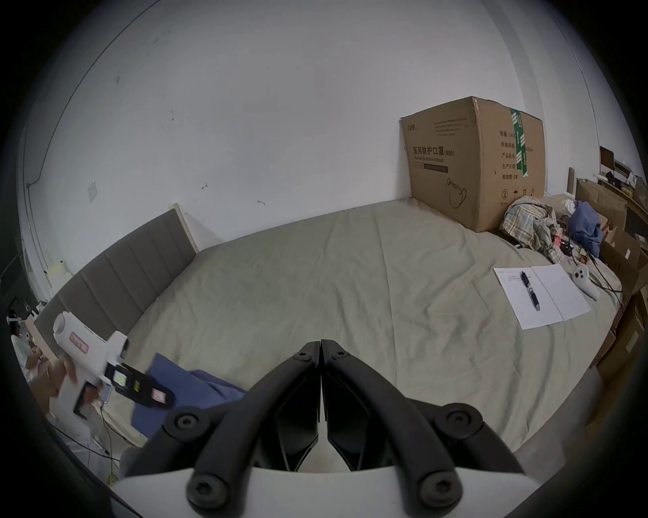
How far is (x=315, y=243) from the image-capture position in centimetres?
77.7

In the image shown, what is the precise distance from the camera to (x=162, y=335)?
45.7cm

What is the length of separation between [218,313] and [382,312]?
18.26 inches

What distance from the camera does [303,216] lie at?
114.5 cm

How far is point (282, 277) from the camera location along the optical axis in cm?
61.0

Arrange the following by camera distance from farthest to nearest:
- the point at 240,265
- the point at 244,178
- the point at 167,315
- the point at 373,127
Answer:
the point at 244,178
the point at 373,127
the point at 240,265
the point at 167,315

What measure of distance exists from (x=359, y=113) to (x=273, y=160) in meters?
0.557

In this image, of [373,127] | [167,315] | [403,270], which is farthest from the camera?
[373,127]

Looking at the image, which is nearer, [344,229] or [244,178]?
[344,229]

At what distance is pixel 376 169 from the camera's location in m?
1.020

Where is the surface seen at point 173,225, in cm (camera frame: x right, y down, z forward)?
(-95.4, -21.5, 95.7)

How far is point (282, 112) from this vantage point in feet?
2.739

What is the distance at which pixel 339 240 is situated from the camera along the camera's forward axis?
0.750m

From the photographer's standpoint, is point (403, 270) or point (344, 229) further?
point (344, 229)

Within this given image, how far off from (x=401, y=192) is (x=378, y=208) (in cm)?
25.6

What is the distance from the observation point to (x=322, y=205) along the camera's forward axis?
1.116 meters

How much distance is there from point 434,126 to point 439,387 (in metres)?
0.920

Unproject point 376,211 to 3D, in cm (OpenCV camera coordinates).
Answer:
(27.2, -24.9, 95.6)

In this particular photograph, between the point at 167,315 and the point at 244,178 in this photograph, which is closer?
the point at 167,315

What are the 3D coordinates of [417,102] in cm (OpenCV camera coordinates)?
(55.6, -93.5, 79.9)

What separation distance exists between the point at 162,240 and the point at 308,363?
121.6 centimetres

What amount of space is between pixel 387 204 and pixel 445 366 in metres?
0.927

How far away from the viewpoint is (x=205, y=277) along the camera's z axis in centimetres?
76.2
